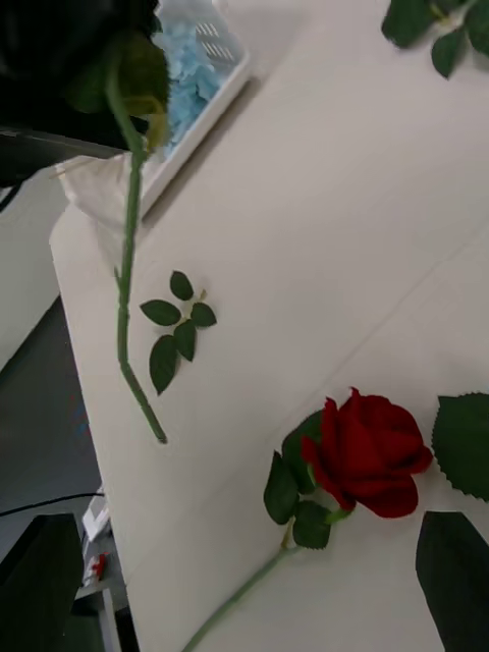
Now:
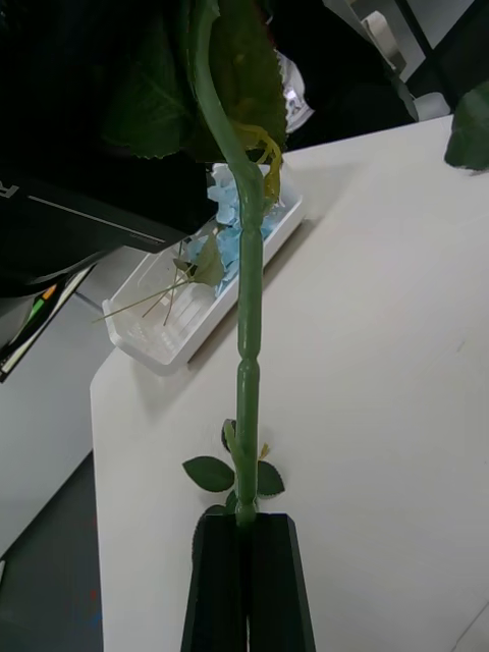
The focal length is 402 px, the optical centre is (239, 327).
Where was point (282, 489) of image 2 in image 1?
[215, 321]
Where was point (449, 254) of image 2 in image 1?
[362, 132]
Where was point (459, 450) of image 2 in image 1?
[333, 292]
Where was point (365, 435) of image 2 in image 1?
[275, 282]
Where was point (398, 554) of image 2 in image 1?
[284, 358]
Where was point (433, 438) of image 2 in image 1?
[319, 284]
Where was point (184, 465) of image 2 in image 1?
[141, 306]
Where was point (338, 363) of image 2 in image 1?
[264, 225]
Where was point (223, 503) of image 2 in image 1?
[172, 334]
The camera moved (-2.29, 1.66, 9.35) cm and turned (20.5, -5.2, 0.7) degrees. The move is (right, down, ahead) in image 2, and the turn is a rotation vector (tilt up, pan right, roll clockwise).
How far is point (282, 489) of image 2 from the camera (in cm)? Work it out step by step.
In image 1: (215, 321)
Lens distortion: small
With the camera's turn undone = (215, 321) rotated by (-20.5, 5.2, -0.7) degrees = (252, 471)
Shift in x = 252 - 282 = -30 px
Pixels from centre = 252 - 239 = 13 px
Depth = (focal length * move right - pixels from centre * move ahead) / shift = (402 * (-2.29) - 13 * 9.35) / (-30) = (-920.58 - 121.55) / (-30) = -1042.13 / (-30) = 34.7 cm
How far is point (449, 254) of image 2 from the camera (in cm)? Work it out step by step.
In image 1: (362, 132)
Lens distortion: small
With the camera's turn undone = (362, 132) rotated by (-20.5, 5.2, -0.7) degrees = (388, 285)
Shift in x = 388 - 449 = -61 px
Pixels from centre = 388 - 239 = 149 px
Depth = (focal length * move right - pixels from centre * move ahead) / shift = (402 * (-2.29) - 149 * 9.35) / (-61) = (-920.58 - 1393.15) / (-61) = -2313.73 / (-61) = 37.9 cm
